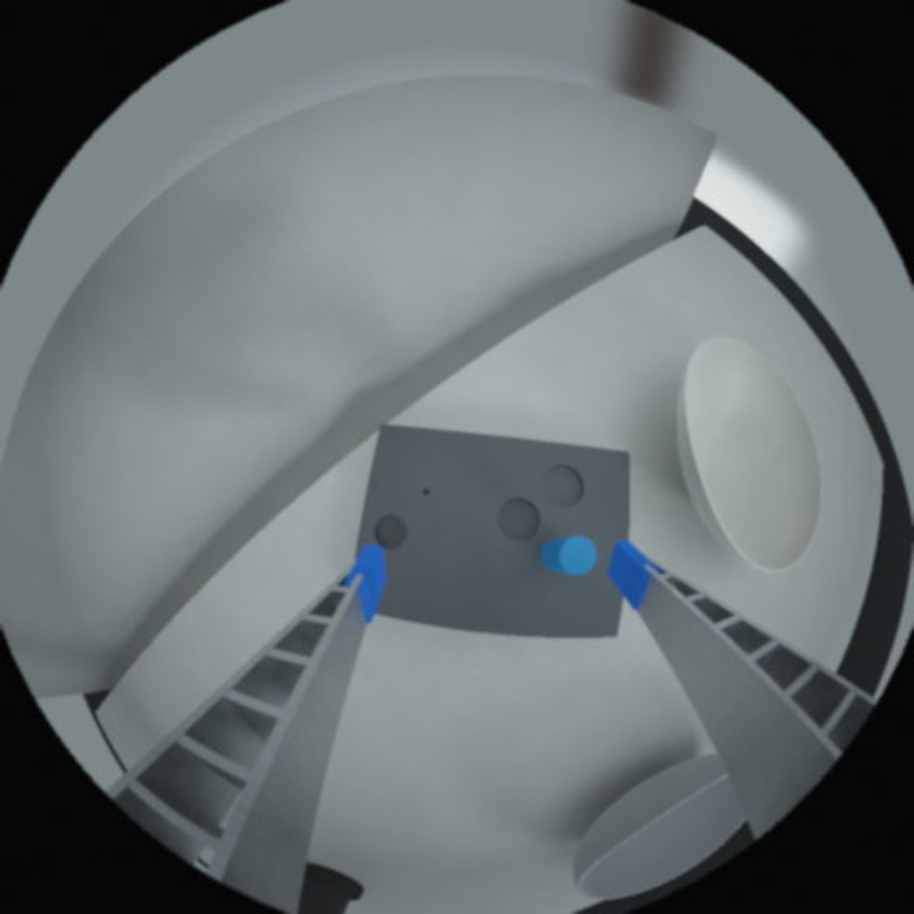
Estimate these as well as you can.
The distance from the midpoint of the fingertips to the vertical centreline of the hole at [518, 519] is 0.03 meters.
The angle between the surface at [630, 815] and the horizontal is 81°.
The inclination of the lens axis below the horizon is 72°.
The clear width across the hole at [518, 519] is 0.03 meters.
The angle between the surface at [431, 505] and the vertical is 90°.
